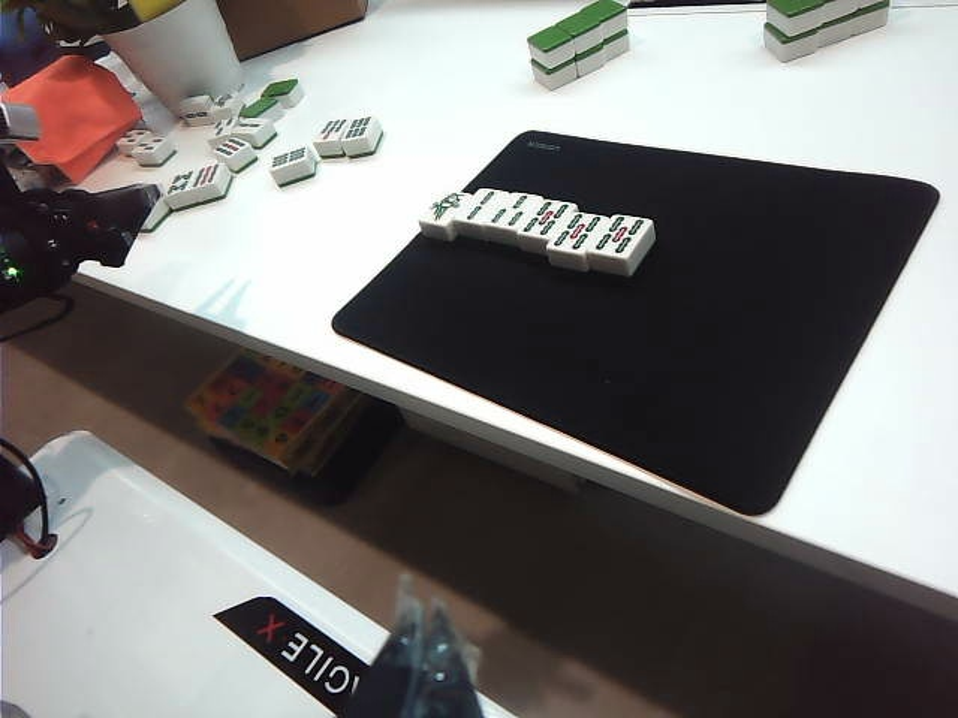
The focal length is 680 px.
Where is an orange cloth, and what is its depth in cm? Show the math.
Position in the image: (84, 108)
Opposite edges: (26, 153), (109, 71)
Span in the image = √((109 - 26)² + (153 - 71)²) = 117 px
True span ≈ 15.9 cm
Distance = focal length · true span / span in the image = 680 · 15.9 / 117 = 92.4 cm
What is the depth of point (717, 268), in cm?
47.2
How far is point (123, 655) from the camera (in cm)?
42.6
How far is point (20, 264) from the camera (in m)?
0.464
